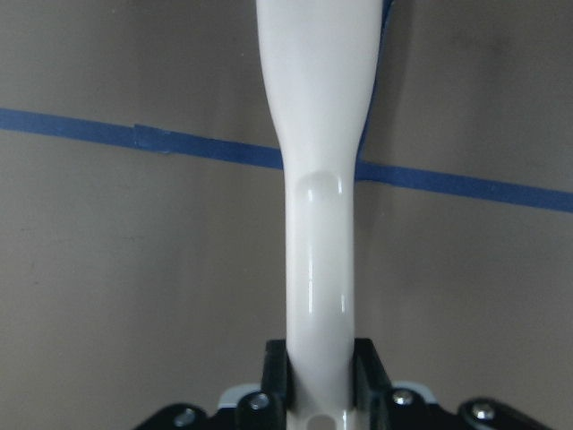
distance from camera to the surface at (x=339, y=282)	14cm
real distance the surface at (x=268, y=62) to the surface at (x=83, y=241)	14cm
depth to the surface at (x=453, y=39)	18cm
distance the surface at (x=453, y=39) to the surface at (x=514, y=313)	14cm
